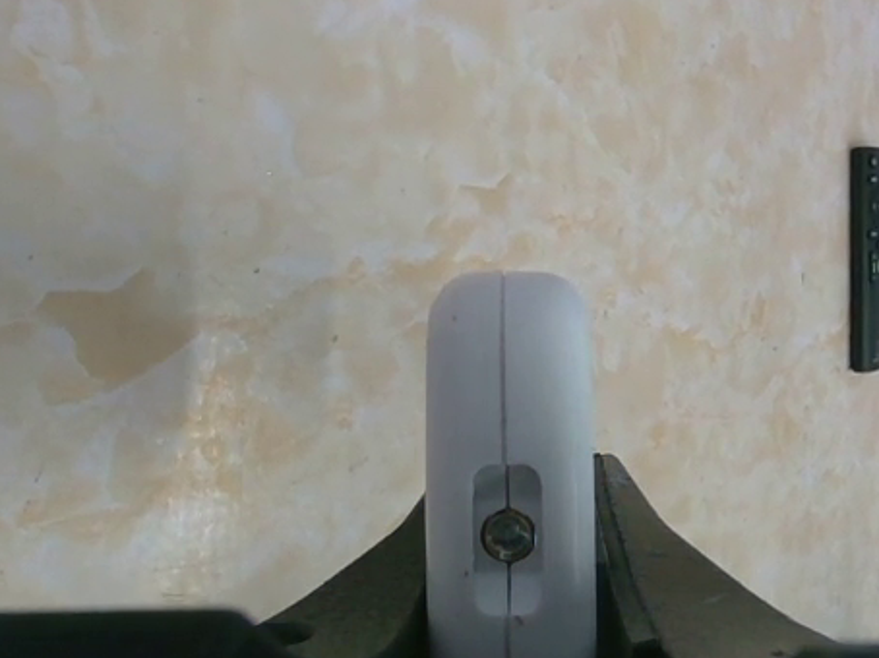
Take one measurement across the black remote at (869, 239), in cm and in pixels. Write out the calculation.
True span ≈ 15.0 cm
Edges: (869, 148), (869, 370)
Apparent span = 370 - 148 = 222 px
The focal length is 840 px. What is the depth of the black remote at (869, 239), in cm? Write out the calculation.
Depth = focal length * true span / apparent span = 840 * 15.0 / 222 = 56.8 cm
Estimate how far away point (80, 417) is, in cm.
22.5
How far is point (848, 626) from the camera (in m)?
0.604
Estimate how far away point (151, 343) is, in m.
0.238
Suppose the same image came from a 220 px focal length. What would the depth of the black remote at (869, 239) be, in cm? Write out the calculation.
Depth = focal length * true span / apparent span = 220 * 15.0 / 222 = 14.9 cm
